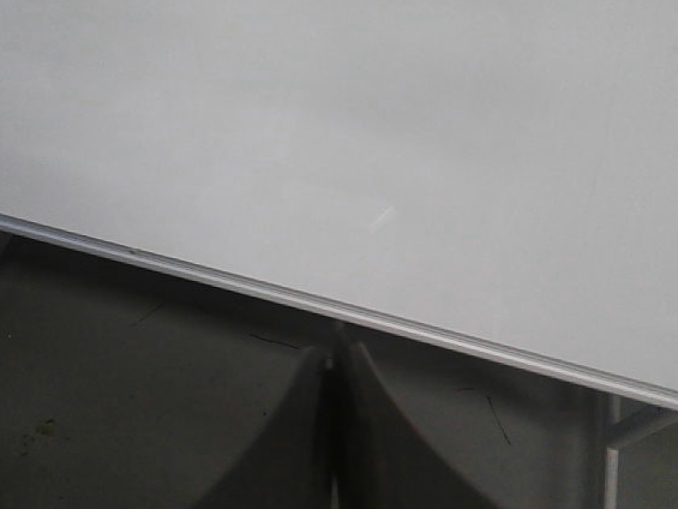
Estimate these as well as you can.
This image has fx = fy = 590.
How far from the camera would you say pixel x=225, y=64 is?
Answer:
The camera sees pixel x=225, y=64 at a depth of 41.2 centimeters.
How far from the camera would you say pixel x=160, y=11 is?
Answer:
The camera sees pixel x=160, y=11 at a depth of 40.4 centimeters.
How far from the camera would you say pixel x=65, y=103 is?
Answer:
The camera sees pixel x=65, y=103 at a depth of 46.5 centimeters.
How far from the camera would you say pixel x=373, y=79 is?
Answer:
The camera sees pixel x=373, y=79 at a depth of 39.1 centimeters.
